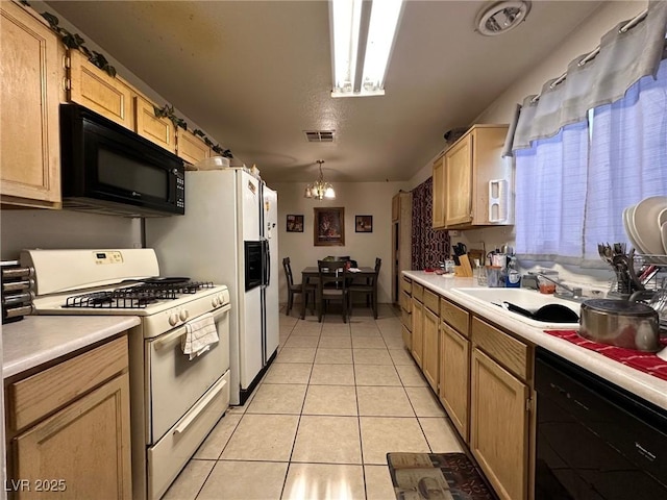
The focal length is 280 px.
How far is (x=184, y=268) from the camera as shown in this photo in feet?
6.70

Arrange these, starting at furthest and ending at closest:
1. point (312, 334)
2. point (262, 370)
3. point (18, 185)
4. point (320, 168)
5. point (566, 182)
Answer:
point (320, 168), point (312, 334), point (262, 370), point (566, 182), point (18, 185)

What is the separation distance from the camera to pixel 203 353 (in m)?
1.63

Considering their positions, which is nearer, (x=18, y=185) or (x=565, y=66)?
(x=18, y=185)

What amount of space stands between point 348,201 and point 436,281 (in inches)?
142

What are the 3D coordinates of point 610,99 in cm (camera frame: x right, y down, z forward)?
(123, -67, 125)

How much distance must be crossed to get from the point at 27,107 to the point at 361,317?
4.22 metres

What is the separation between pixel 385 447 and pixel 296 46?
2.47m

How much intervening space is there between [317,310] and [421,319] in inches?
109

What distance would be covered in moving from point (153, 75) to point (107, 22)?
0.49m

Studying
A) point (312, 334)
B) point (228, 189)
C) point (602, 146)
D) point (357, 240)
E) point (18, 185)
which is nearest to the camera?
point (18, 185)

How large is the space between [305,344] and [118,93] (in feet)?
9.19

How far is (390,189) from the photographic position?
18.6 feet

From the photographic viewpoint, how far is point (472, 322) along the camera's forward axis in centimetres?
146

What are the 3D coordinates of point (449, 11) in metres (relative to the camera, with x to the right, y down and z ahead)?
(0.61, -1.25, 1.48)

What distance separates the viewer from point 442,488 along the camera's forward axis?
1.36 metres

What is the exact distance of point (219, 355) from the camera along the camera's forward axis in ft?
6.02

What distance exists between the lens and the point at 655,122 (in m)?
1.14

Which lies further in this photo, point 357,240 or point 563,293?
point 357,240

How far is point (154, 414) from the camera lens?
4.04ft

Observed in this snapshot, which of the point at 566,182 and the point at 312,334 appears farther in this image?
the point at 312,334

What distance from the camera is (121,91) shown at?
1495mm

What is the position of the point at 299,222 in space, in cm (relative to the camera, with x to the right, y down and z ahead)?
(-68, -56, 568)
